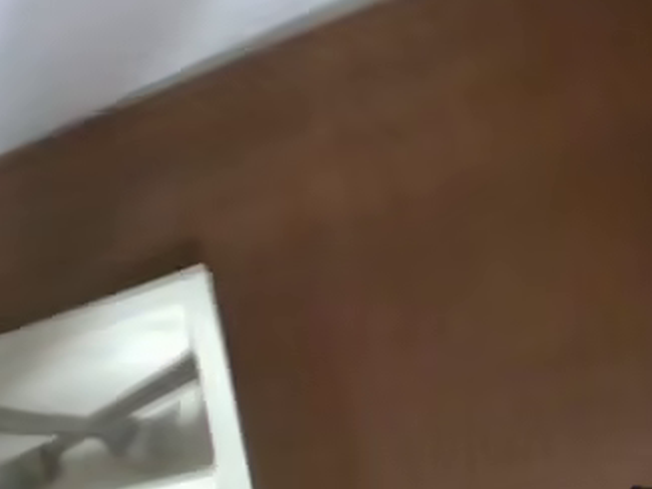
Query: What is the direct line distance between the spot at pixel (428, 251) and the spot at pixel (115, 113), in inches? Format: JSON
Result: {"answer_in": 10.4}
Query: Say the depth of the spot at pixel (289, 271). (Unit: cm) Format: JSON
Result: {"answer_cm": 41.9}
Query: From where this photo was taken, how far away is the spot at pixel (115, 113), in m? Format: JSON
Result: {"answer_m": 0.495}
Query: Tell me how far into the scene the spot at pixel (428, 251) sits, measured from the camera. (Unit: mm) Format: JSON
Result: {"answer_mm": 396}
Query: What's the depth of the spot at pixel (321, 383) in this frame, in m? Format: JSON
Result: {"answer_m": 0.394}
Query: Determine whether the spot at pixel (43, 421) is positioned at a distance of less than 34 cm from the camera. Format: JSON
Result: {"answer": false}
